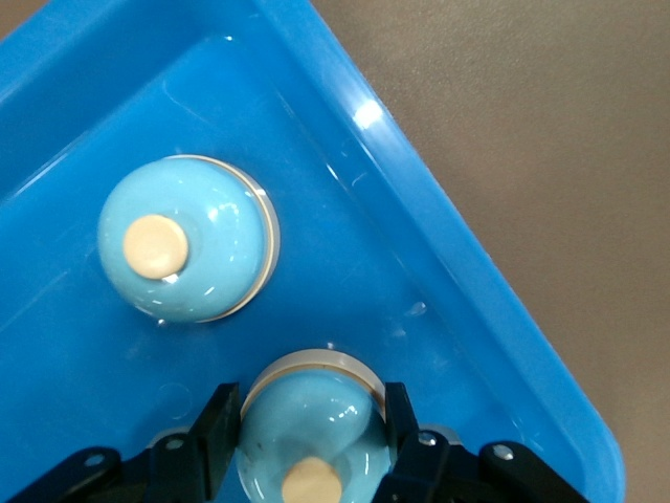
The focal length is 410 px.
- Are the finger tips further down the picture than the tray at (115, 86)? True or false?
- True.
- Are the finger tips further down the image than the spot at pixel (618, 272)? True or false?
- True.
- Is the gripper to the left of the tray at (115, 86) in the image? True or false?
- false
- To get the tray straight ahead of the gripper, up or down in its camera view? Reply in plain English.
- Shift up, then it points at the tray.
